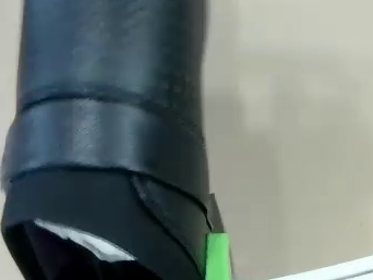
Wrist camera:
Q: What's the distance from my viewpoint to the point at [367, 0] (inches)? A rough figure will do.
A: I'd say 11 in.
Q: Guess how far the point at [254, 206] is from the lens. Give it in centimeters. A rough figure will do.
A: Approximately 31 cm.
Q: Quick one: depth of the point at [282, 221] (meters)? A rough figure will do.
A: About 0.31 m.
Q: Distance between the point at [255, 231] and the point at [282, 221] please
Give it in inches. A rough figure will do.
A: Somewhere around 1 in.
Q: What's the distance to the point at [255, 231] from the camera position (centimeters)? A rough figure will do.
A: Its depth is about 32 cm.
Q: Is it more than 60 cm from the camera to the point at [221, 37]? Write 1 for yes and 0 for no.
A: 0
